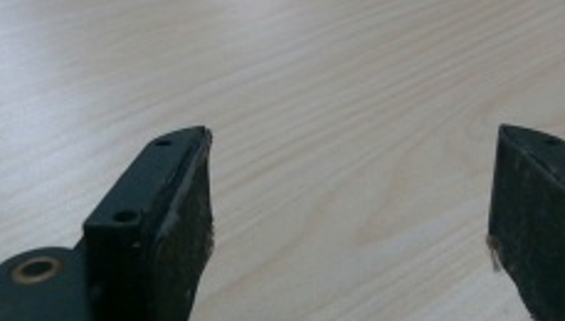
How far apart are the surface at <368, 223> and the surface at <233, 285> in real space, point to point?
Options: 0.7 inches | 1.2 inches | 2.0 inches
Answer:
2.0 inches
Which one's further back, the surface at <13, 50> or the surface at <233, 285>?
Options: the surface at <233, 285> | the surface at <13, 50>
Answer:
the surface at <13, 50>
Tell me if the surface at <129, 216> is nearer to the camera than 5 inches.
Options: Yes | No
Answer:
Yes
